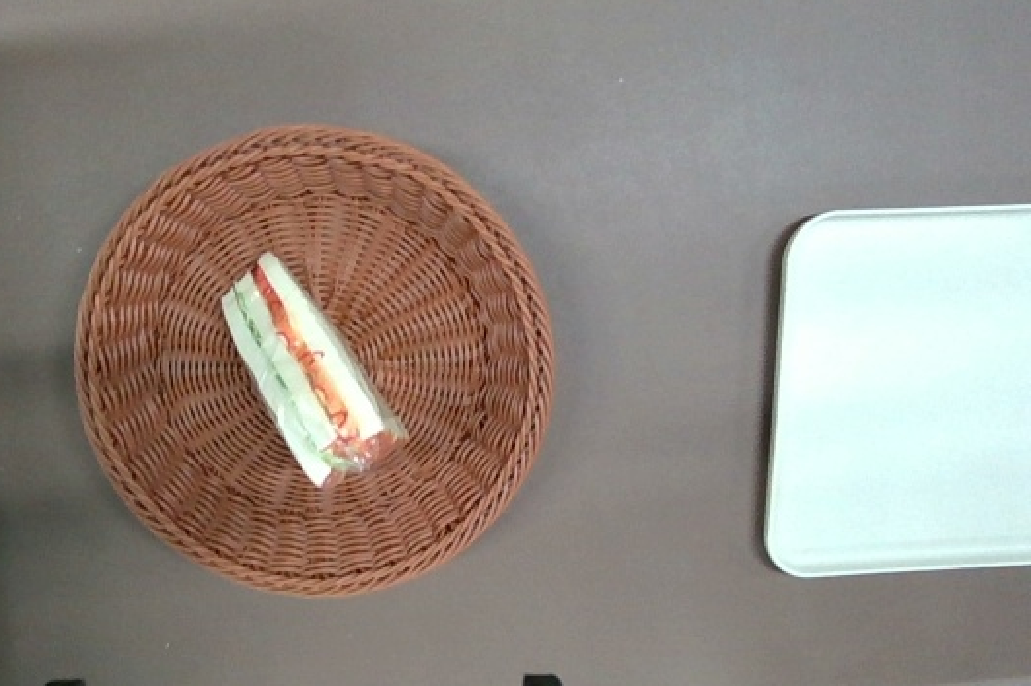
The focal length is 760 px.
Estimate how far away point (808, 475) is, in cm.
54.7
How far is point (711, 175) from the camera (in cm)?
50.3
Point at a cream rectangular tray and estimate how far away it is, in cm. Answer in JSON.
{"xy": [903, 399], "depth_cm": 53.8}
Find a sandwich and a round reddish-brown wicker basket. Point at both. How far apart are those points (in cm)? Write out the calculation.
Sandwich: pixel (310, 370), depth ≈ 41.9 cm
Round reddish-brown wicker basket: pixel (158, 475), depth ≈ 49.3 cm
Gap in the image plane ≈ 12.8 cm
Depth gap = 49.3 - 41.9 = 7.4 cm
Total distance = √(gap in the image plane² + depth gap²) = √(12.8² + 7.4²) = 14.8 cm
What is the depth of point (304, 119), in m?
0.483
